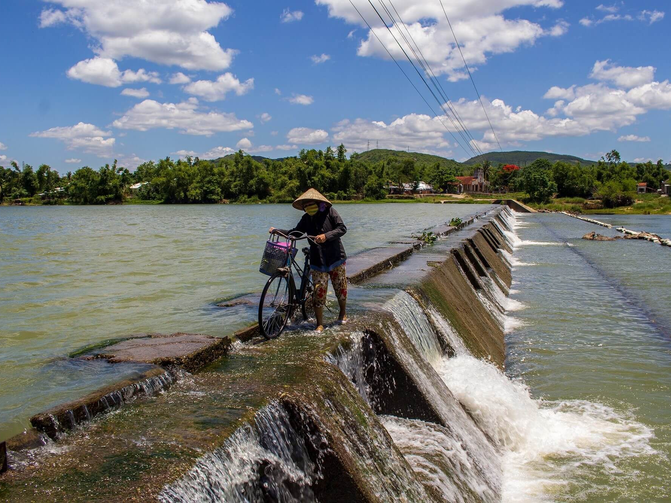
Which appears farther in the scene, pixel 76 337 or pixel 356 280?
pixel 356 280

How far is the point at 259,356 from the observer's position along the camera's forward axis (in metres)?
6.39

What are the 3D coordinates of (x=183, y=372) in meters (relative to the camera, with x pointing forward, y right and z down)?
(5.76, -1.52, 1.21)

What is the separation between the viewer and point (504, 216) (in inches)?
2152

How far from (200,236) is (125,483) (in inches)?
1245

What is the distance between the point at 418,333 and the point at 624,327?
22.0 feet

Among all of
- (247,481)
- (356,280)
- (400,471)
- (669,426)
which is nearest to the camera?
(247,481)

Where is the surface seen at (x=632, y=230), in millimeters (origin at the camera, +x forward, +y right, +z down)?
(48361, 25025, -1807)

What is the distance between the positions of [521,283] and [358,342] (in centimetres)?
1343

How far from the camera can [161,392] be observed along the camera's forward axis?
5280 millimetres

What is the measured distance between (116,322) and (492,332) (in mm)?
7434

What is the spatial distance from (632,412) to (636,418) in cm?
19

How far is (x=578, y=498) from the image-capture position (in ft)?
19.8

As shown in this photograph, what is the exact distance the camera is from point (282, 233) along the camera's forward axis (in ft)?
23.0

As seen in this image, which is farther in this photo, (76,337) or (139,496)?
(76,337)

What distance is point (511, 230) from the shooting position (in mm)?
43786

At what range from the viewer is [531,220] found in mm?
62096

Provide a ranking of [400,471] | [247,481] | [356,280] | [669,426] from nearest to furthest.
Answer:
1. [247,481]
2. [400,471]
3. [669,426]
4. [356,280]

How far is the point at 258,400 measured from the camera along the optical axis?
4.74 meters

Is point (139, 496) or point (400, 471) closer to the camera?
point (139, 496)

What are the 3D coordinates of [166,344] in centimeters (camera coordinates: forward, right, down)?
(662, -194, 107)

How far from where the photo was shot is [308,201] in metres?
7.06

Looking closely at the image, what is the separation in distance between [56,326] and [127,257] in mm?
12183
